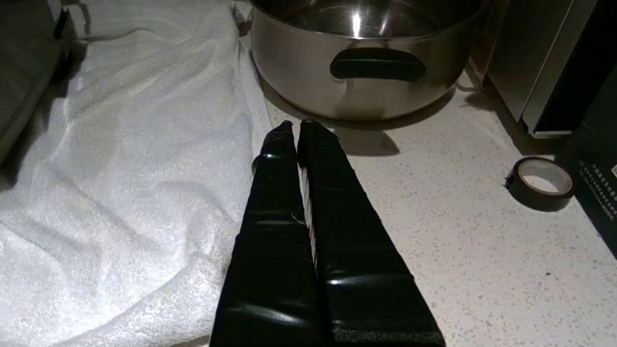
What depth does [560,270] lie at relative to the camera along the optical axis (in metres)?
0.367

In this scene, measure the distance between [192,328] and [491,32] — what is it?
418 mm

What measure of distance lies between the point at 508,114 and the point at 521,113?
0.152 feet

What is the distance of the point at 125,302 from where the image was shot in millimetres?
319

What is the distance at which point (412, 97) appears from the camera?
1.406 feet

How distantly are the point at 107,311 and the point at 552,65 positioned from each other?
41.1 centimetres

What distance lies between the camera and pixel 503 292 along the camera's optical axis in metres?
0.350

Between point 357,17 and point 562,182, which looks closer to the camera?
point 562,182

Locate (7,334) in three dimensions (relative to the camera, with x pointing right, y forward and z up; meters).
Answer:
(-0.213, 0.298, -0.114)

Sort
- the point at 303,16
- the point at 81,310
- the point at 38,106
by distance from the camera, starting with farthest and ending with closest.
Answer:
the point at 303,16
the point at 38,106
the point at 81,310

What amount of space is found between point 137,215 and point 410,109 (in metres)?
0.277

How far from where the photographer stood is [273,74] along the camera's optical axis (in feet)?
1.491

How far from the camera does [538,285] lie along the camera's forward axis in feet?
1.170

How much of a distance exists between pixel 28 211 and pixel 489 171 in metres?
0.420

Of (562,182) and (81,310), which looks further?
(562,182)

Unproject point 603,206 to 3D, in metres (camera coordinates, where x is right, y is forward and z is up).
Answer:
(0.244, 0.392, -0.027)

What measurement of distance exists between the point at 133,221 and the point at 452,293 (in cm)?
26.1

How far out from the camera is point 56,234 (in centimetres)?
35.4

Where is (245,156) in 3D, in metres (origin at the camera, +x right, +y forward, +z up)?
(-0.062, 0.425, 0.017)

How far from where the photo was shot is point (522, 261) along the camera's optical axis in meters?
0.370

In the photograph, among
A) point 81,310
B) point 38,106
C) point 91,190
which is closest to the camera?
point 81,310

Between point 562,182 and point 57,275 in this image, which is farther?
point 562,182

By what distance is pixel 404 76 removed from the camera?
1.135 ft
